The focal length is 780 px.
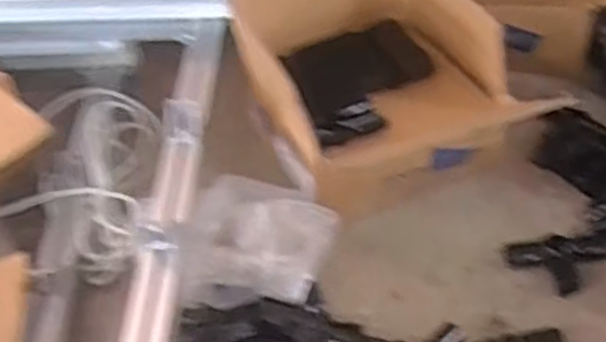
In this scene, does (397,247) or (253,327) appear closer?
(253,327)

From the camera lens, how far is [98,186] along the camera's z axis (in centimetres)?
113.8

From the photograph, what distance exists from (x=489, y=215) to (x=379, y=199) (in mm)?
176

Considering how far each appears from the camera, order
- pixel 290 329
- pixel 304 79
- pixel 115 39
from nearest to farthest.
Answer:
1. pixel 290 329
2. pixel 304 79
3. pixel 115 39

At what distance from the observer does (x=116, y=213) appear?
1.083 metres

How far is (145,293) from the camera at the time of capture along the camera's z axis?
85.7 centimetres

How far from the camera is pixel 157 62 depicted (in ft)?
4.586

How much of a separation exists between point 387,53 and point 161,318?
1.948 ft

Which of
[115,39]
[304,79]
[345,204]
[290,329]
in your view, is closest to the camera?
[290,329]

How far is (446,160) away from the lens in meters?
1.064

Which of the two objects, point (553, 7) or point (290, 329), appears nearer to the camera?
point (290, 329)

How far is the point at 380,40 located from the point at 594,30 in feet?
1.262

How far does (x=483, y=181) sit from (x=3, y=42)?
833mm

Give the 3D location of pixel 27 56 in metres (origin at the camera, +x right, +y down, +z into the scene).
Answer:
(-0.462, -0.194, 1.368)

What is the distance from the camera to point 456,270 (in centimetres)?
100.3

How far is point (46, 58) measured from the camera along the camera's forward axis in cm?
137.5

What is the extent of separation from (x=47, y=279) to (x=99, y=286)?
0.089m

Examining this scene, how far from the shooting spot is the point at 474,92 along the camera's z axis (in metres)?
1.175

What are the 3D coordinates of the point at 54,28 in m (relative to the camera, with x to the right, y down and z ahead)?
(-0.414, -0.239, 1.351)

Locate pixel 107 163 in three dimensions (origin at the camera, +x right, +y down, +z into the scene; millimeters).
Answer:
(-282, -12, 1170)

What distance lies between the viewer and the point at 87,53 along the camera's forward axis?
4.427 ft

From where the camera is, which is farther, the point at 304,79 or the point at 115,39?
the point at 115,39

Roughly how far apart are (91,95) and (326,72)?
375mm
